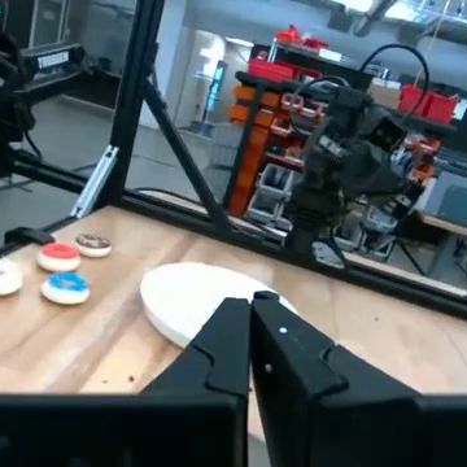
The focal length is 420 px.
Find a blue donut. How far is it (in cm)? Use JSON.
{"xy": [65, 280], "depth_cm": 45.3}
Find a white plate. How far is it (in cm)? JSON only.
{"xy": [186, 287], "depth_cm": 52.0}
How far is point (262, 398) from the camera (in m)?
0.086
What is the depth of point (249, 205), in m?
2.404
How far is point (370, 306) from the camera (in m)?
0.646
